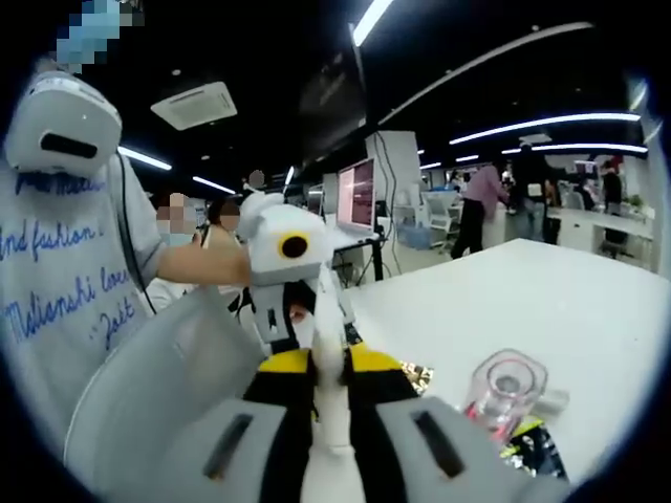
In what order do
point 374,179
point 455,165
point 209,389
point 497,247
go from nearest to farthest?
1. point 209,389
2. point 374,179
3. point 497,247
4. point 455,165

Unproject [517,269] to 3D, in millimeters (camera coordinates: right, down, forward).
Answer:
(577, 62, 511)

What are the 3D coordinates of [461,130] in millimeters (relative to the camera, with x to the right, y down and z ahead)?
(2903, -2719, 3822)

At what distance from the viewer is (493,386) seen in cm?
6.8

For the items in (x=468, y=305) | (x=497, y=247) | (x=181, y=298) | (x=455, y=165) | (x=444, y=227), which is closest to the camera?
(x=181, y=298)

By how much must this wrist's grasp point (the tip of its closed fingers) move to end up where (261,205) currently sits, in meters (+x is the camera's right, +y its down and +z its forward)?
(-0.079, -0.097, 0.069)

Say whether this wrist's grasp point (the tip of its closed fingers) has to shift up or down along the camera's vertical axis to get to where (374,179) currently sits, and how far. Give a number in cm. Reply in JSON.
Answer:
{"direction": "up", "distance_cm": 26.5}

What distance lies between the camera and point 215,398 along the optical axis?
0.213 m

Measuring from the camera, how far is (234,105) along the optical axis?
2200 millimetres

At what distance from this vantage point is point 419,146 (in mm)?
4677

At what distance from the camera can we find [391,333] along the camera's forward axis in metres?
0.385

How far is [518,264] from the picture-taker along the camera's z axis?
546 millimetres

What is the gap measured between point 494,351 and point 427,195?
11.667 ft

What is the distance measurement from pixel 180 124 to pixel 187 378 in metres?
3.327

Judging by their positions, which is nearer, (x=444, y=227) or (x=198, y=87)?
(x=198, y=87)

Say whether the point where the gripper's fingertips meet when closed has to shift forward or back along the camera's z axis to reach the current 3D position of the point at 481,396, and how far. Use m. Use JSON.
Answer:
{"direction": "back", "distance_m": 0.056}

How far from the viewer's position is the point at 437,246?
10.840ft

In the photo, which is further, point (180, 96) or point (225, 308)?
point (180, 96)

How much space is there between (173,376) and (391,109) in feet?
15.038

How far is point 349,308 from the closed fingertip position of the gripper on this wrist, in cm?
6.8

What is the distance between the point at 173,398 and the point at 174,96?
274.4 centimetres

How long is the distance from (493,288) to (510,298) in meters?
0.067

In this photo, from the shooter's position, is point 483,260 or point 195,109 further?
point 195,109

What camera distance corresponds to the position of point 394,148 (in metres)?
4.284

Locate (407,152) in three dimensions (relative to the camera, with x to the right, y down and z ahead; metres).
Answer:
(1.603, -2.134, 4.273)

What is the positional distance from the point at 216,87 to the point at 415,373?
277.4 cm

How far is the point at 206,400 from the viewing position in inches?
7.69
